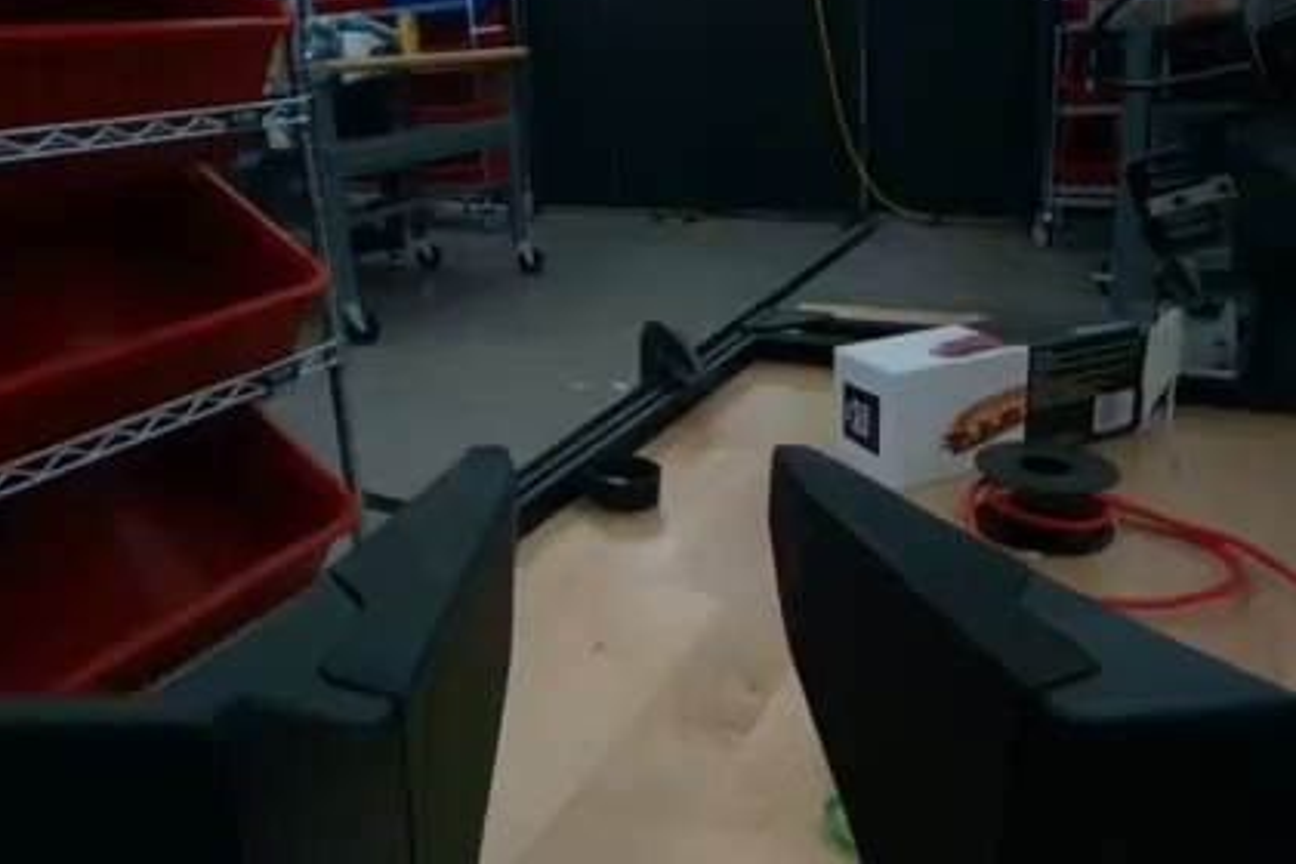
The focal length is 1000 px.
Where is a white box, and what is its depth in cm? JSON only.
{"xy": [933, 396], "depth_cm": 55.6}
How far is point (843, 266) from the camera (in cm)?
358.4
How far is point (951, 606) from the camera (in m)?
0.070
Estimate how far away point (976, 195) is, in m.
4.210
